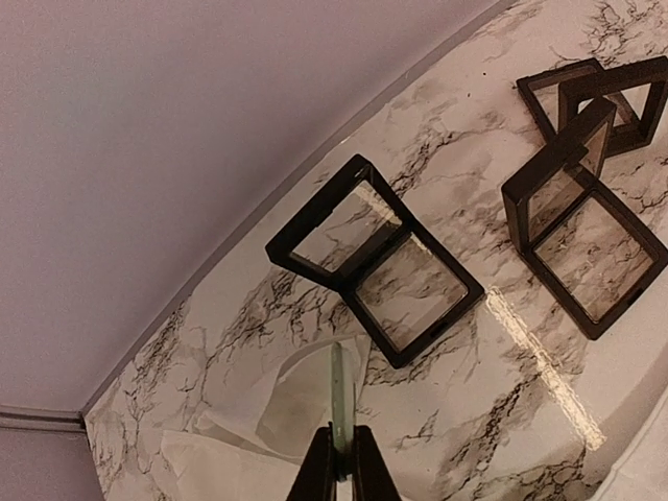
The range from the camera to the spot at pixel 343,44 is 24 cm.
The camera is separated from the spot at pixel 319,208 by 17 cm.
The camera is separated from the spot at pixel 618,203 by 16 cm.
